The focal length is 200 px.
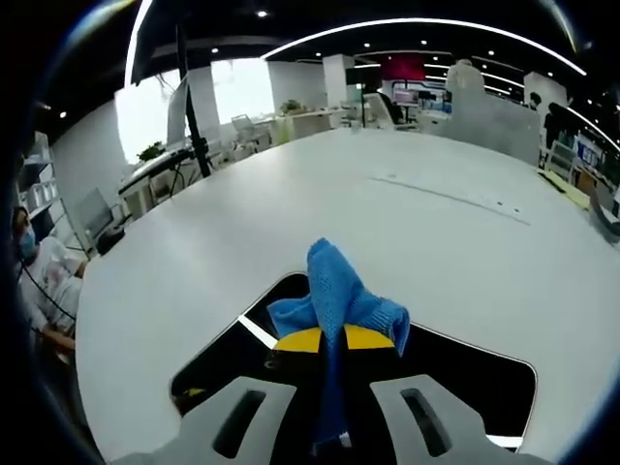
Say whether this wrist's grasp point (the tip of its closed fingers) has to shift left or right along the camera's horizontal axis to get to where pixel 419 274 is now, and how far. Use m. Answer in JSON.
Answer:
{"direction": "right", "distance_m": 0.074}

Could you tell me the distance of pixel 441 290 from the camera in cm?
14.7

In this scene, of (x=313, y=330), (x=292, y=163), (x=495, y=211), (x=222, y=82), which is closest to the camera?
(x=313, y=330)

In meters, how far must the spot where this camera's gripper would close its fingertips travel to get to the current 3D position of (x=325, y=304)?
0.023

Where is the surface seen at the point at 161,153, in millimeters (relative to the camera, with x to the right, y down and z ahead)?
(-1976, -1030, 1746)

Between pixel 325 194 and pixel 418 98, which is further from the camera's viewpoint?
pixel 418 98

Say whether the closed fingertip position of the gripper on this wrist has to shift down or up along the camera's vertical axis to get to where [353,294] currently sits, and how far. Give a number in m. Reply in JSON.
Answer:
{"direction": "up", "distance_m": 0.019}

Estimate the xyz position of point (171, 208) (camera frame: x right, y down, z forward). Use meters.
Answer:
(-0.349, -0.067, 0.373)

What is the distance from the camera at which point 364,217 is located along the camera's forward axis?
0.244m

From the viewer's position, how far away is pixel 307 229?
239 mm

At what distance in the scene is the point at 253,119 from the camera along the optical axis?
14.047ft

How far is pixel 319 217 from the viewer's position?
25.6cm

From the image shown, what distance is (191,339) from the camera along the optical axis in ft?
0.428

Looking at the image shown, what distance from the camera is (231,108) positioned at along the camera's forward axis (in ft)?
12.454

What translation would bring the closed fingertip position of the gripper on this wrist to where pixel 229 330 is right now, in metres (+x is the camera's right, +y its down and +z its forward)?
(-0.084, 0.017, 0.007)

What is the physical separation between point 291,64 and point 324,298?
658.8cm

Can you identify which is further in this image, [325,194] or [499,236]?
[325,194]

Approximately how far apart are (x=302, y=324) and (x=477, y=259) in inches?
7.05

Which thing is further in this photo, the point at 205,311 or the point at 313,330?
the point at 205,311

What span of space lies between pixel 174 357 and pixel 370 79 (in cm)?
232.5

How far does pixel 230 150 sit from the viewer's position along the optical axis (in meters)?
4.031

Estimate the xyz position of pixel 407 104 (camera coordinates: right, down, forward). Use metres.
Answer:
(1.117, -1.780, 2.124)

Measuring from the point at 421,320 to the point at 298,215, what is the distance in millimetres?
193

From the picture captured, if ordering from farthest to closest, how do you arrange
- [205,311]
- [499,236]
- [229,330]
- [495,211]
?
1. [495,211]
2. [499,236]
3. [205,311]
4. [229,330]

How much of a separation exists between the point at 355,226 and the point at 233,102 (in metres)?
5.284

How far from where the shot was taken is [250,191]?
362 millimetres

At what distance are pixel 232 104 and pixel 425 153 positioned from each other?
5.073 meters
